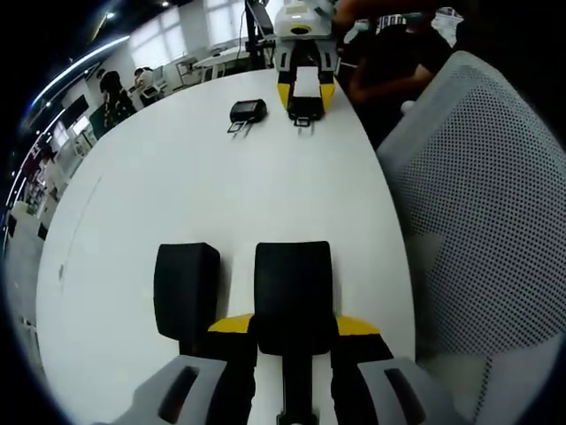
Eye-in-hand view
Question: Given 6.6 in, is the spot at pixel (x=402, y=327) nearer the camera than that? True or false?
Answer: true

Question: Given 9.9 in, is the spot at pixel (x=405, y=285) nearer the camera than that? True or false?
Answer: true

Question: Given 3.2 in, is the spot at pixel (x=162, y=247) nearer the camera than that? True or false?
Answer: false

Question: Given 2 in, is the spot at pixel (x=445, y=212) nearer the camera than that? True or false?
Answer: false

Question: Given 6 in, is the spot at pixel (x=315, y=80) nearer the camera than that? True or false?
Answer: false

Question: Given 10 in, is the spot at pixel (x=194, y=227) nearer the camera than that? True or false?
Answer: true

